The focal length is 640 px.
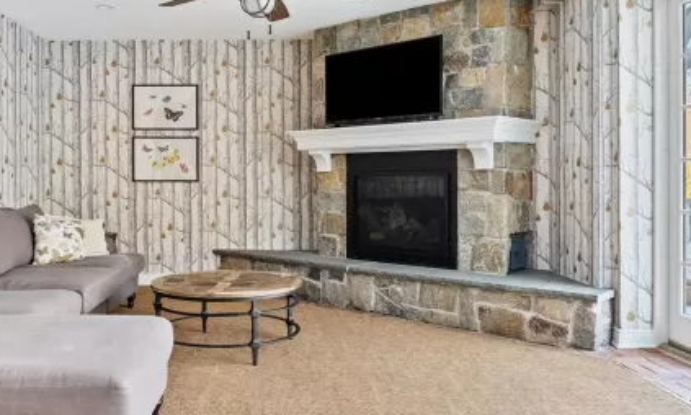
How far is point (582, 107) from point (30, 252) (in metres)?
3.93

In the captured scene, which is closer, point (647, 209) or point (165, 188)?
point (647, 209)

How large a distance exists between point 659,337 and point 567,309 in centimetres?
56

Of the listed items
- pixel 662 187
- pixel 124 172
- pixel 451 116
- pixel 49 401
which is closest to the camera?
pixel 49 401

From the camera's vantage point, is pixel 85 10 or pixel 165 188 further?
pixel 165 188

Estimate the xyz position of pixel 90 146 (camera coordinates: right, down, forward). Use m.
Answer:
(-2.42, -0.58, 5.77)

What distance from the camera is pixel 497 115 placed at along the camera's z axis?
15.2ft

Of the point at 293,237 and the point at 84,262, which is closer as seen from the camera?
the point at 84,262

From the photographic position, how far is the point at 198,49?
5852 mm

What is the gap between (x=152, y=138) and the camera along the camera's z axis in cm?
586

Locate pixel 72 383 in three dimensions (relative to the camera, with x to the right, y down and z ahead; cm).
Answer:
(-83, 54, 188)

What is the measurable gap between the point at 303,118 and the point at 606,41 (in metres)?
2.72

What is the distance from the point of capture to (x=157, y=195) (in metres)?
5.91

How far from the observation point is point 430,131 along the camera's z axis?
4832mm

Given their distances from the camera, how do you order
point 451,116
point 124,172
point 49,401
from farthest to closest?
1. point 124,172
2. point 451,116
3. point 49,401

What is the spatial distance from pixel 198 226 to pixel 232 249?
39 cm

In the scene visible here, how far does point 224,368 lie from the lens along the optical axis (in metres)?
3.45

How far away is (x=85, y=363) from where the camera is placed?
1968 mm

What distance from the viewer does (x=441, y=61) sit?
16.1 ft

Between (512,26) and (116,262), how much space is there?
3284mm

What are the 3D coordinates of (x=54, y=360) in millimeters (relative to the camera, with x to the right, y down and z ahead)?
(-942, 496, 1982)

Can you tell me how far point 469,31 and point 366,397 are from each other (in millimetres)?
2895

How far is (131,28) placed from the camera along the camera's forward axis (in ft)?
17.4
